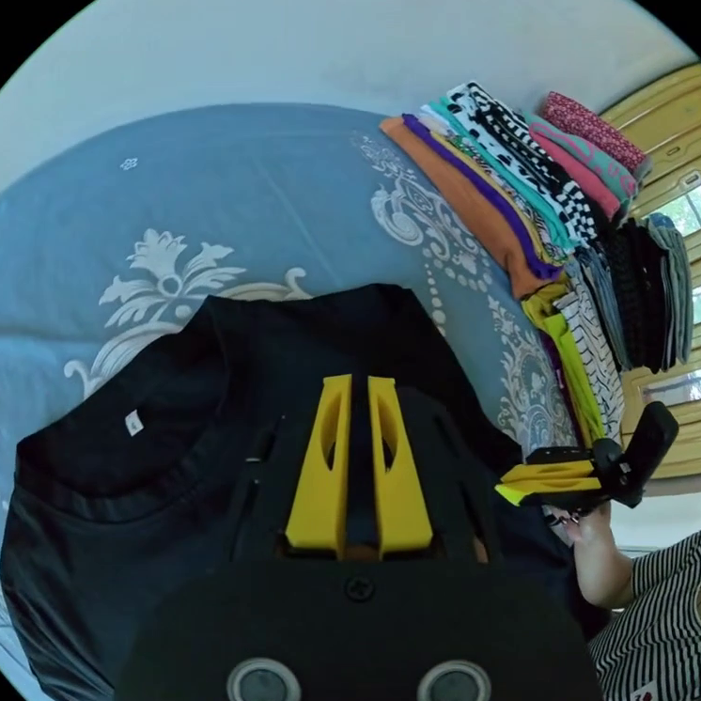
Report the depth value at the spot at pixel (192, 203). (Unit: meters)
0.338 m
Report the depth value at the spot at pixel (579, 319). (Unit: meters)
0.575 m
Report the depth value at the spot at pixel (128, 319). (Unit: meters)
0.263 m
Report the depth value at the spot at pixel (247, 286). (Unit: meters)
0.333 m
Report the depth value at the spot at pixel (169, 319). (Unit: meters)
0.281 m
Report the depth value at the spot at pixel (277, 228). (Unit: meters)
0.380 m
